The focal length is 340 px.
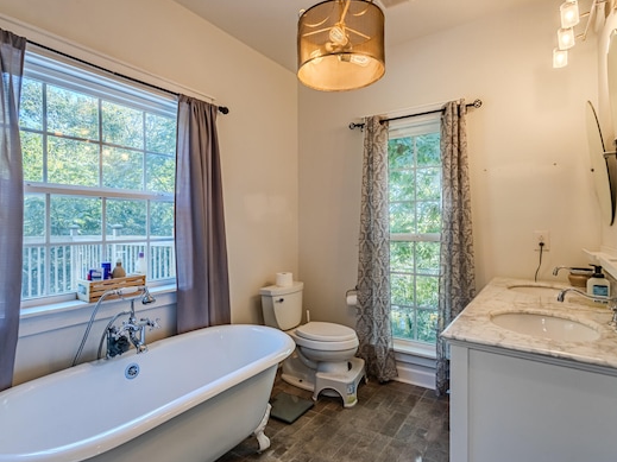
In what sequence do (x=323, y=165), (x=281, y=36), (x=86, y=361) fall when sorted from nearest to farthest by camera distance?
1. (x=86, y=361)
2. (x=281, y=36)
3. (x=323, y=165)

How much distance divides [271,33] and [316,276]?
2.10 meters

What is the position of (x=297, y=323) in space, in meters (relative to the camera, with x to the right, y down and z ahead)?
(-0.10, 0.81, 2.93)

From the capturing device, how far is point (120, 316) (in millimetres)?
1913

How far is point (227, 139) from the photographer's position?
2612 mm

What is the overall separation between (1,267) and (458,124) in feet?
9.06

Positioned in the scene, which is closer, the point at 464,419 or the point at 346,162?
the point at 464,419

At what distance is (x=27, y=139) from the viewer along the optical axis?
1.64m

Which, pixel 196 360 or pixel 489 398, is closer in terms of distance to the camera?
pixel 489 398

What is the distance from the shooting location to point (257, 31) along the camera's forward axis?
102 inches

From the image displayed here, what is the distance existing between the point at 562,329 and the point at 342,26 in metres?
1.70

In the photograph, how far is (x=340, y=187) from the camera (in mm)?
3088

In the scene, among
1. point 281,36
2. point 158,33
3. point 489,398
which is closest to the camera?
point 489,398

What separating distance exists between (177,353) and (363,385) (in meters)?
1.49

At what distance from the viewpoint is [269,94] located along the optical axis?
302 cm

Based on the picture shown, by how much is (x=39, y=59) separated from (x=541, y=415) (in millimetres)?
2623

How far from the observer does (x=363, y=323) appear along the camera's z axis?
2809 millimetres

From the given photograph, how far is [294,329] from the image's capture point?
9.33ft

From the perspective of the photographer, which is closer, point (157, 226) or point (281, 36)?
point (157, 226)

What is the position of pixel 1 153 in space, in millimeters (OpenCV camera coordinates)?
(-1321, -331, 1428)

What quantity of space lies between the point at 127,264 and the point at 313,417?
158 cm

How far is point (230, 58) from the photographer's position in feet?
8.67

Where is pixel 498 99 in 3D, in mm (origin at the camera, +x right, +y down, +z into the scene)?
(1351, -936, 2407)
